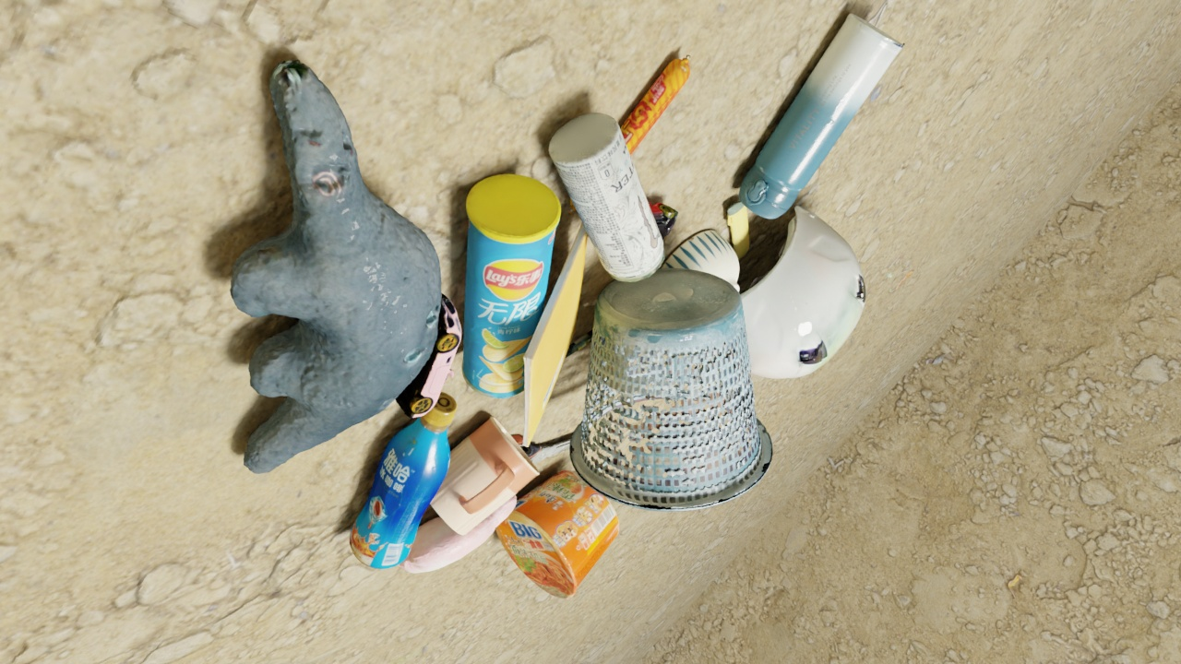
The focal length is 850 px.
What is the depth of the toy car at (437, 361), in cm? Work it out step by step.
Edges: (456, 310), (409, 416)
True size across the line of sight ≈ 9.8 cm
Size in the image = √((456 − 409)² + (416 − 310)²) = 116 px
Distance = focal length × true size / size in the image = 850 × 9.8 / 116 = 71.8 cm
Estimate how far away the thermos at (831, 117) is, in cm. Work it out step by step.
Edges: (877, 28), (753, 213)
True size across the line of sight ≈ 23.5 cm
Size in the image = √((877 − 753)² + (213 − 28)²) = 223 px
Distance = focal length × true size / size in the image = 850 × 23.5 / 223 = 89.6 cm
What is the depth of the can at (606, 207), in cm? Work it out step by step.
Edges: (575, 118), (638, 281)
True size across the line of sight ≈ 14.4 cm
Size in the image = √((638 − 575)² + (281 − 118)²) = 175 px
Distance = focal length × true size / size in the image = 850 × 14.4 / 175 = 69.9 cm
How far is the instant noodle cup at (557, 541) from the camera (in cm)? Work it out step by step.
Edges: (593, 488), (527, 577)
True size across the line of sight ≈ 15.0 cm
Size in the image = √((593 − 527)² + (577 − 488)²) = 111 px
Distance = focal length × true size / size in the image = 850 × 15.0 / 111 = 114.9 cm
